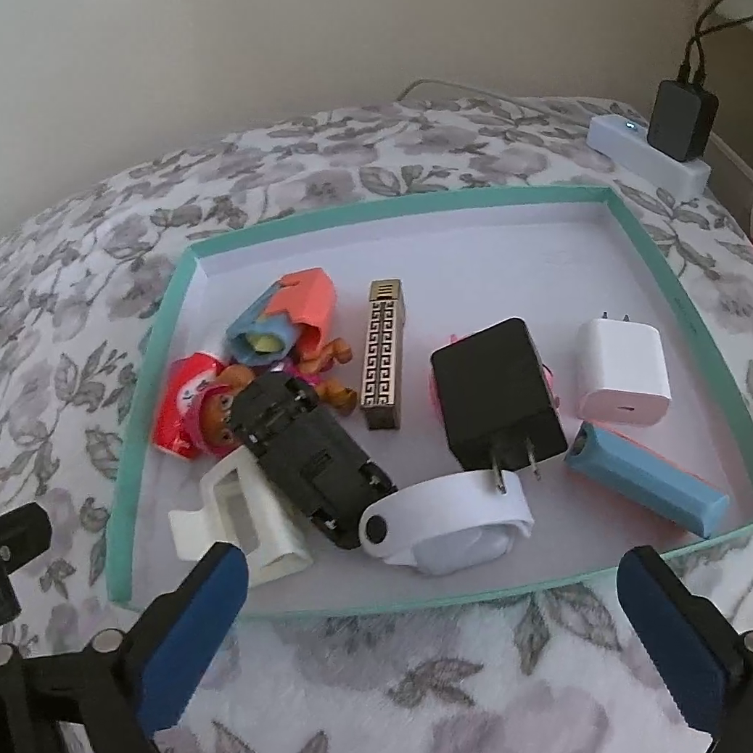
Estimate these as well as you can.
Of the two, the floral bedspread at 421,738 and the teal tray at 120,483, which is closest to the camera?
The floral bedspread.
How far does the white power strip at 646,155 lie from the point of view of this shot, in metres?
Estimated at 0.30 metres.
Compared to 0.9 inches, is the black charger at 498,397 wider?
Yes.
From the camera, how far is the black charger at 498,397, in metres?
0.15 metres from the camera.
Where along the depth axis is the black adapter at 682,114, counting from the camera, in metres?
Estimated at 0.25 metres.
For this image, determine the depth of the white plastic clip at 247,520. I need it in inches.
The white plastic clip at 247,520 sits about 7 inches away.
